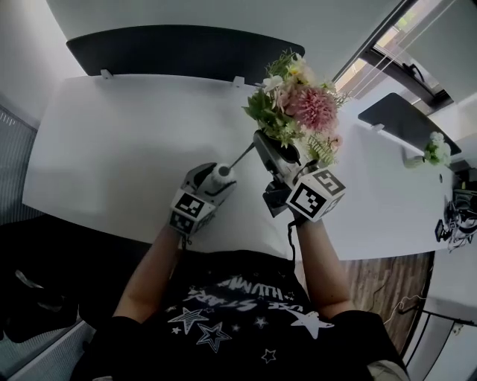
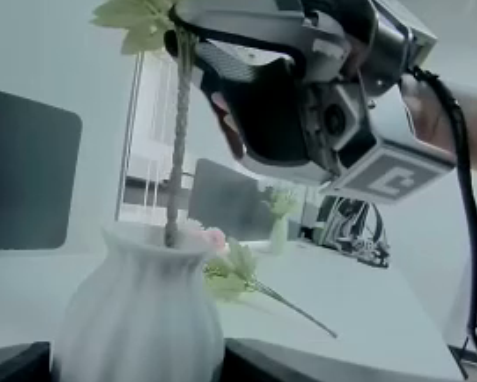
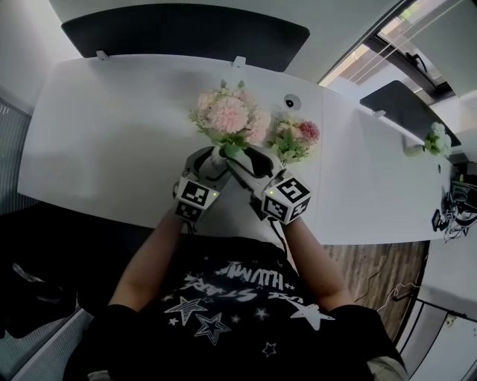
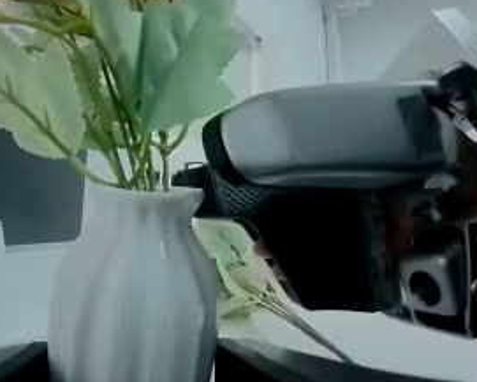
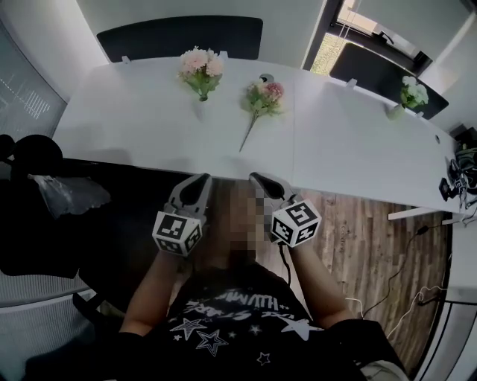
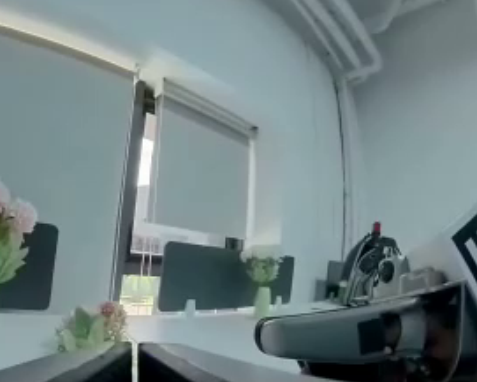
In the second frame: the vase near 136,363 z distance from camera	55 mm.
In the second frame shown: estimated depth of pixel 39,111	315 mm.
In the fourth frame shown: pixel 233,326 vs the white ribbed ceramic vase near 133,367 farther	Pixel 233,326.
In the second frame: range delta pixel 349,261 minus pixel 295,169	962 mm.
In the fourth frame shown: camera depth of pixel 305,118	85 mm.
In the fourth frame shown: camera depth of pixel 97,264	60 mm.
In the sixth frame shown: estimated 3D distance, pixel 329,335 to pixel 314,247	1707 mm.
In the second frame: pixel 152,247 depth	65 mm.
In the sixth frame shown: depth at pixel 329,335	152 mm.
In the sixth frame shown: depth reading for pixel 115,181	900 mm.
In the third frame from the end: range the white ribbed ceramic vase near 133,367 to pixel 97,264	29 mm.
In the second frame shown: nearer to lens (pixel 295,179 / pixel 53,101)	Pixel 295,179.
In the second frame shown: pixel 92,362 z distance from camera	53 mm.
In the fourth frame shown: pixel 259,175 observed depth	87 mm.
